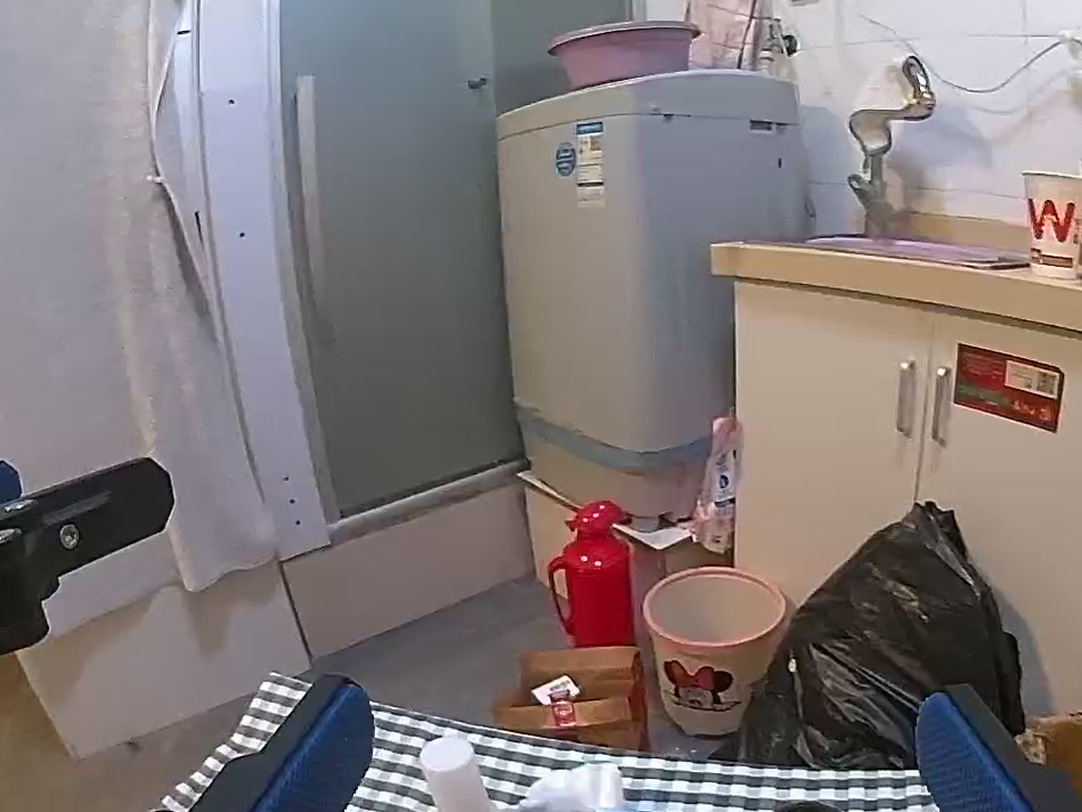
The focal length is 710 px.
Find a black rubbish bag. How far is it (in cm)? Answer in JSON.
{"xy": [904, 624], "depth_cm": 83.6}
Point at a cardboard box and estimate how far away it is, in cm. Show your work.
Location: (605, 711)
Opposite edges: (502, 699), (644, 699)
Size in pixels = 644 − 502 = 142 px
Real size ≈ 20.1 cm
Distance from the camera = focal length × real size / size in pixels = 710 × 20.1 / 142 = 100.5 cm
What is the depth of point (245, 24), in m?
0.92
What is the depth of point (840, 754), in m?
0.85
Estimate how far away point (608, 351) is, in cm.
119.2
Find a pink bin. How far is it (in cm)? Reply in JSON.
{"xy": [637, 47], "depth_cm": 115.7}
